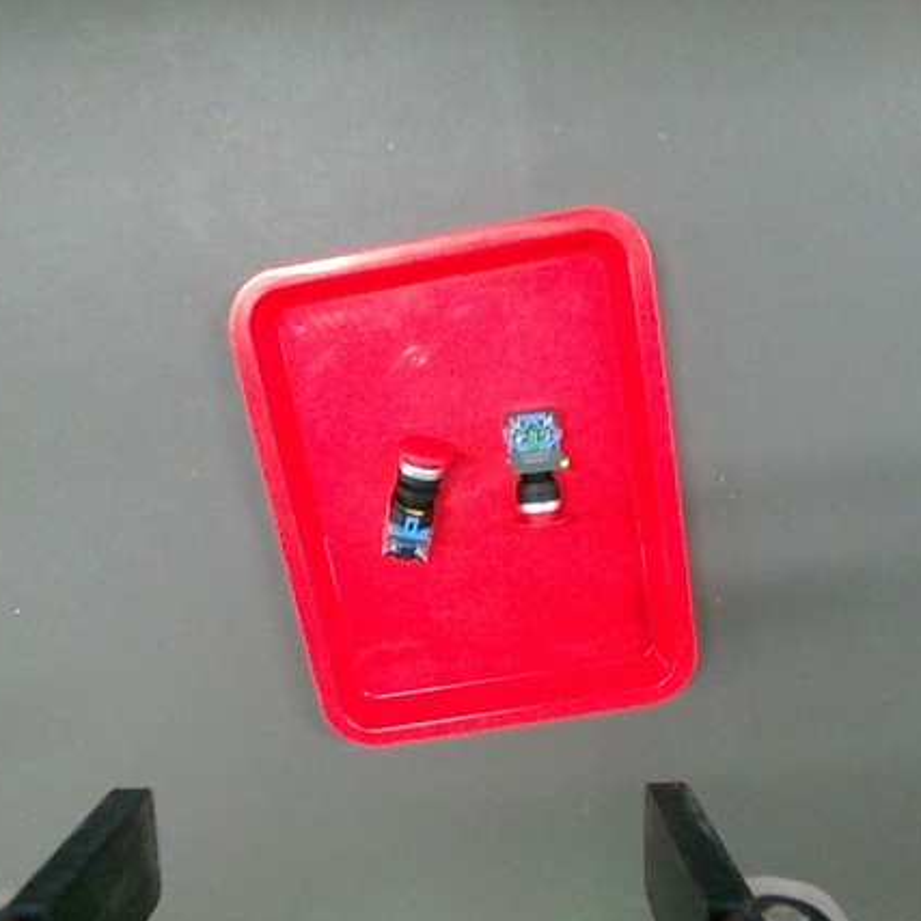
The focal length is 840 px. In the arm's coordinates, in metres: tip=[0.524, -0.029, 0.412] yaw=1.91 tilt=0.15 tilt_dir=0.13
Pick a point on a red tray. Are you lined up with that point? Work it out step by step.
Red tray: at (525, 624)
Going straight down, the gripper lands at: (461, 471)
Error right in the picture ≈ 0.043 m
Error up in the picture ≈ -0.112 m
Picture right, in the arm's axes = (cos(yaw), sin(yaw)) = (cos(1.91), sin(1.91)) = (-0.333, 0.943)
Picture up, in the arm's axes = (-sin(yaw), cos(yaw)) = (-0.943, -0.333)
Move = error right · picture right + error up · picture up = 0.043 · (-0.333, 0.943) + (-0.112) · (-0.943, -0.333) = (0.091, 0.078) m
Goal = tip + move = (0.524, -0.029) + (0.091, 0.078) = (0.615, 0.049) m
Length of the move = √(0.091² + 0.078²) = 0.120 m
Lined up (within 0.02 m)? 0.120 ≥ 0.02, so no
